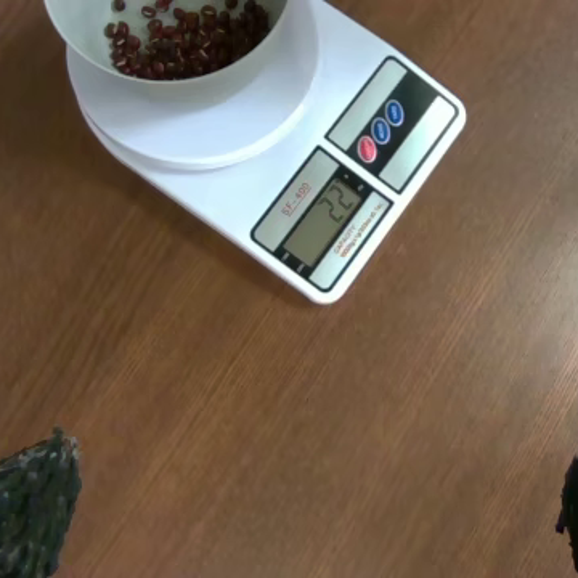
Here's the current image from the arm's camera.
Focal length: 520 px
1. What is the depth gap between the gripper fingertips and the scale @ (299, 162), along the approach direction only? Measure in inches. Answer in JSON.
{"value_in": 9.1}
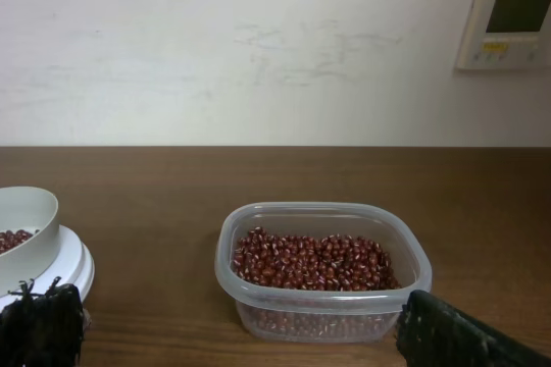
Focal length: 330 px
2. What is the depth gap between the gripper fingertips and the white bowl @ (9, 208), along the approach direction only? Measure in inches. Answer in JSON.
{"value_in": 8.4}
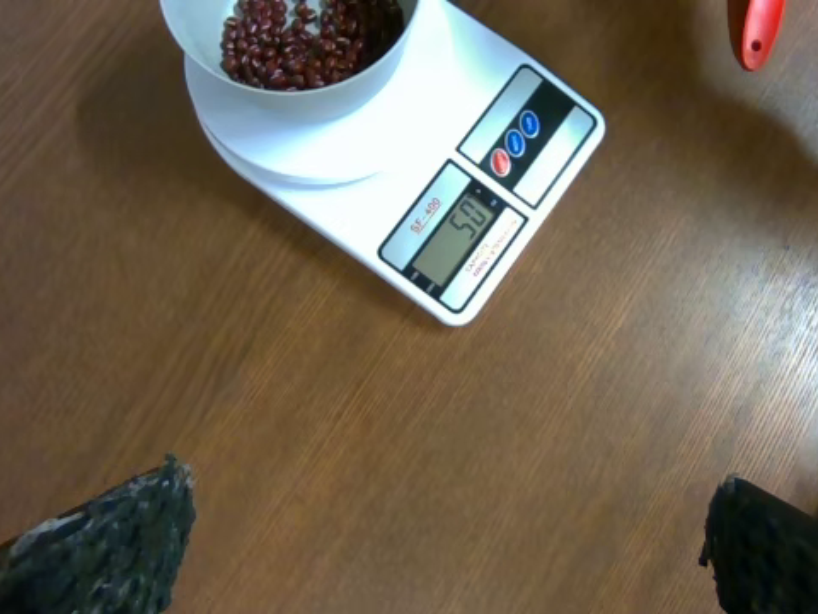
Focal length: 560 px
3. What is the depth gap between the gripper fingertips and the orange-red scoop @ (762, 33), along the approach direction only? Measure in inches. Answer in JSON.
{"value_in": 12.5}
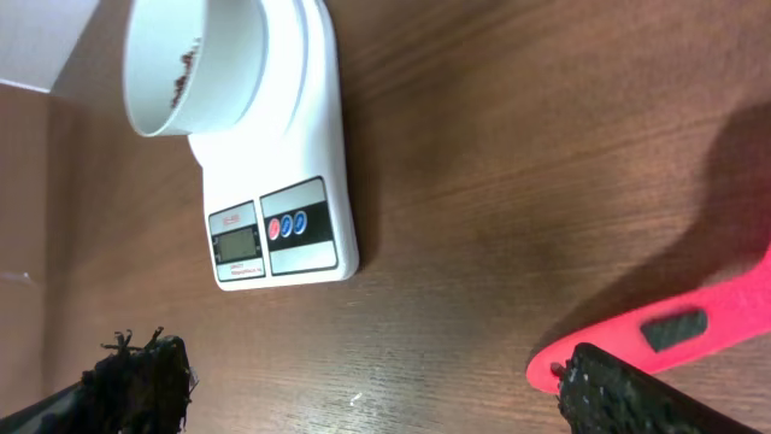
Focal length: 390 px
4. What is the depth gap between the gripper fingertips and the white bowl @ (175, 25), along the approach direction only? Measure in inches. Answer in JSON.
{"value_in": 9.4}
